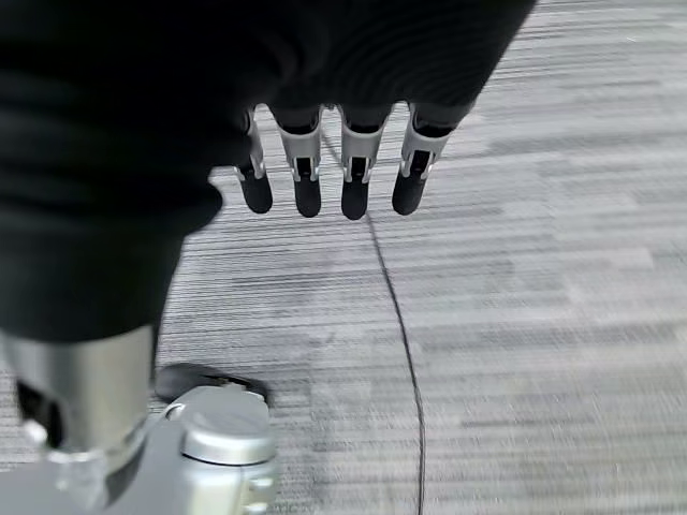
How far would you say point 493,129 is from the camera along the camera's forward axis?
0.595m

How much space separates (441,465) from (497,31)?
1.710 feet

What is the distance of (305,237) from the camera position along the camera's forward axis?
1.850 ft

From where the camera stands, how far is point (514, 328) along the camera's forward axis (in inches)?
19.77

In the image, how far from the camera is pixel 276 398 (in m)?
0.497

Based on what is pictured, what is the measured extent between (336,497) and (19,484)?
1.228 ft

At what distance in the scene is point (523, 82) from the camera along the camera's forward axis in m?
0.618

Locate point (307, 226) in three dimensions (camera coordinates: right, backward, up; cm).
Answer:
(-3.3, -56.9, 7.9)

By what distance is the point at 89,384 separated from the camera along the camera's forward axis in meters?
0.099

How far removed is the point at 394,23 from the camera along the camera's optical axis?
2.56 inches

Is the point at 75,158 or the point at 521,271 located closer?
the point at 75,158

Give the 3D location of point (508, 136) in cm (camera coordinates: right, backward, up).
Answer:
(31.3, -58.8, 23.7)

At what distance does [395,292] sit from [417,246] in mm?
85

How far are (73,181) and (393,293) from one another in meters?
0.494

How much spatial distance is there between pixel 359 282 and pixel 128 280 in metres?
0.474

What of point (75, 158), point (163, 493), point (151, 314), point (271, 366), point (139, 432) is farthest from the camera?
point (271, 366)

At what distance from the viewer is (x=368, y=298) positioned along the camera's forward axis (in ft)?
1.728

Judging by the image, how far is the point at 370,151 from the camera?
161 millimetres

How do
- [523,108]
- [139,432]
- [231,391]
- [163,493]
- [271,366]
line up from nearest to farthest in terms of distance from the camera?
[139,432]
[163,493]
[231,391]
[271,366]
[523,108]

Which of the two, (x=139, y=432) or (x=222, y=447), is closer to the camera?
(x=139, y=432)

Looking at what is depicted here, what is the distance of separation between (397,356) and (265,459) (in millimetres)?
262

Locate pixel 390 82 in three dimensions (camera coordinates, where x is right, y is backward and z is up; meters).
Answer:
(0.015, -0.079, 0.044)
